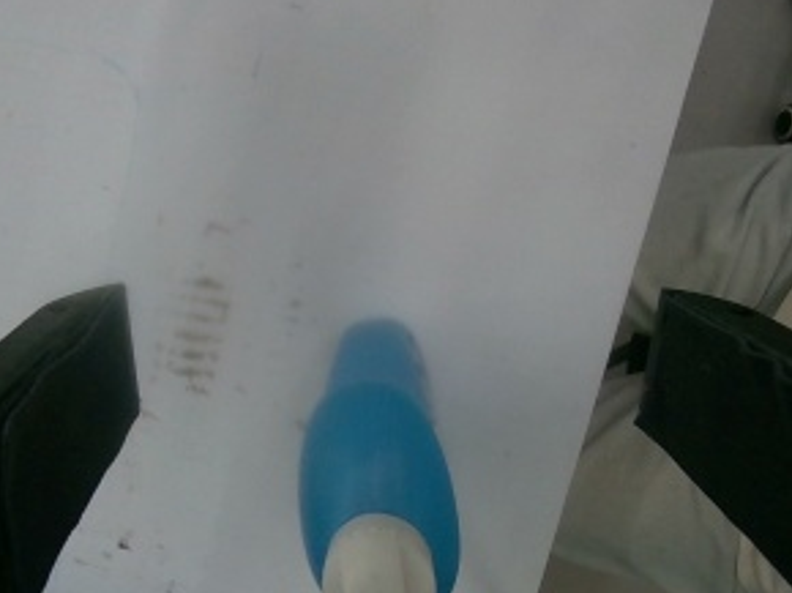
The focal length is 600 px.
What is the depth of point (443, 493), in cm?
19.4
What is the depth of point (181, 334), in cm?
36.2
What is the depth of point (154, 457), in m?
0.37
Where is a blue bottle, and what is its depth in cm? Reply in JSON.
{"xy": [378, 501], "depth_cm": 18.4}
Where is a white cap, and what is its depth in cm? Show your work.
Pixel: (378, 564)
Opposite edges: (329, 556), (430, 556)
Span in the image = 430 - 329 = 101 px
Physical span ≈ 3.0 cm
Depth = focal length * physical span / span in the image = 600 * 3.0 / 101 = 17.8 cm
